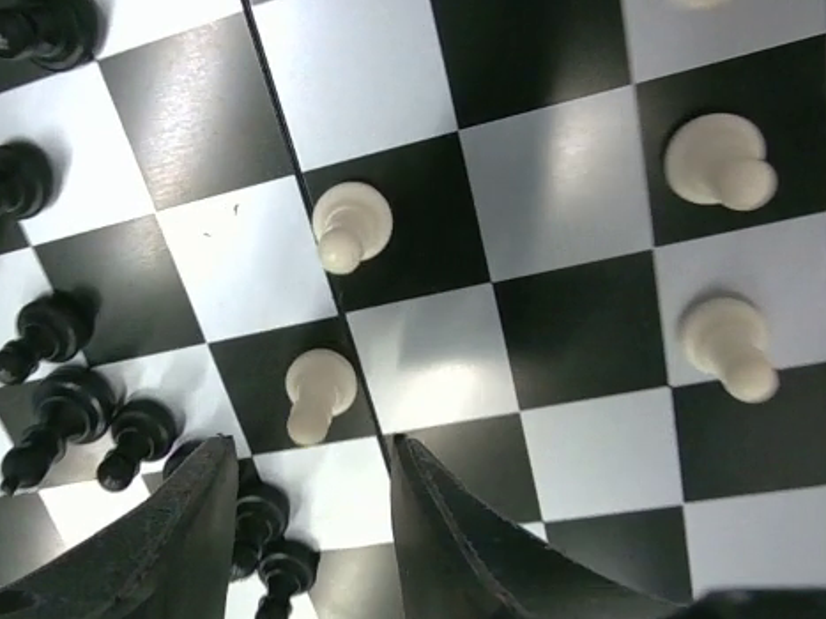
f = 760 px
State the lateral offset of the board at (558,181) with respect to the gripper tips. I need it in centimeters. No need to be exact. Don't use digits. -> Right by five centimetres.
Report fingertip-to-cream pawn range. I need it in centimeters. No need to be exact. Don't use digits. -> Two centimetres.
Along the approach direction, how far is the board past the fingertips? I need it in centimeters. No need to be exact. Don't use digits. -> Four centimetres.
